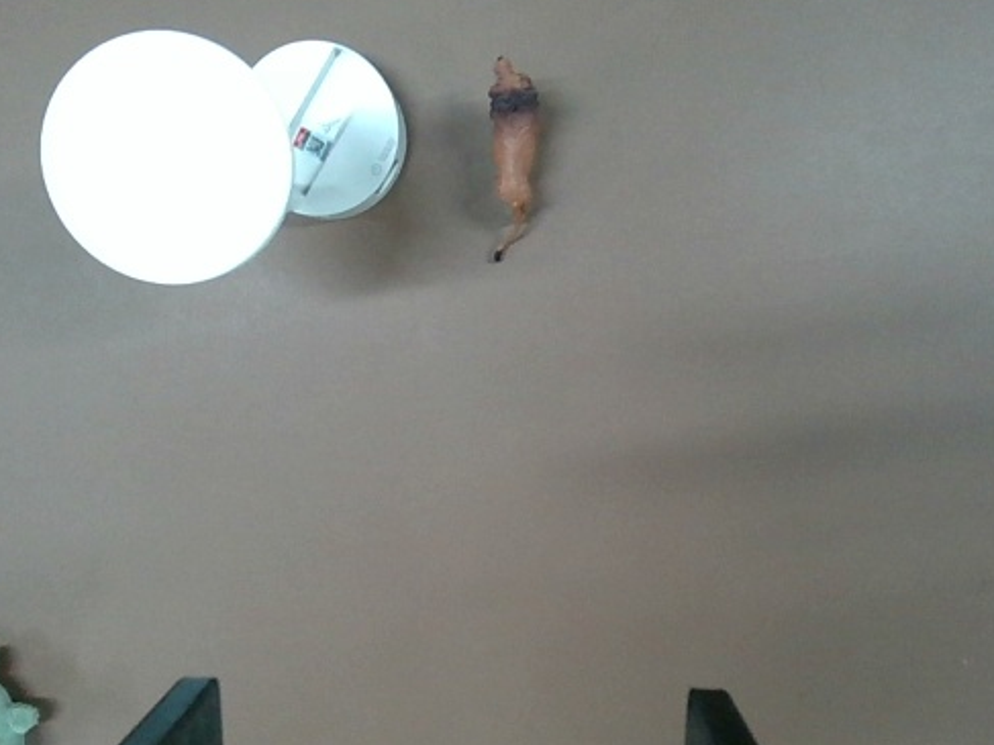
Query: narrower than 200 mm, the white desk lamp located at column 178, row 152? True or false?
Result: True.
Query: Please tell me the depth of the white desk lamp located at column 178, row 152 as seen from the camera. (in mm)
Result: 378
